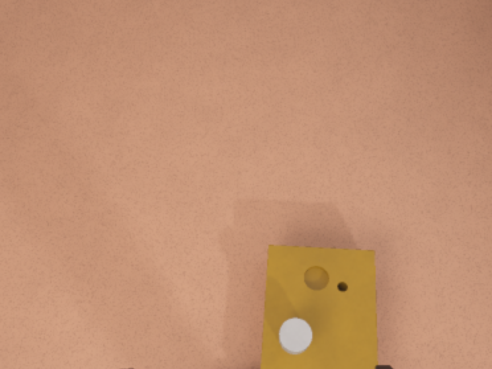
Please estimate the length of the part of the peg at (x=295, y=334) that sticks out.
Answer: 0.04 m
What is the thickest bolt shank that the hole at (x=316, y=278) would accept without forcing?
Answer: 0.03 m
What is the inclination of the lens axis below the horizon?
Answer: 64 deg
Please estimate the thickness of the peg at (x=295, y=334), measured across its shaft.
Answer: 0.03 m
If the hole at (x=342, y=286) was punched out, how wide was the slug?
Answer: 0.01 m
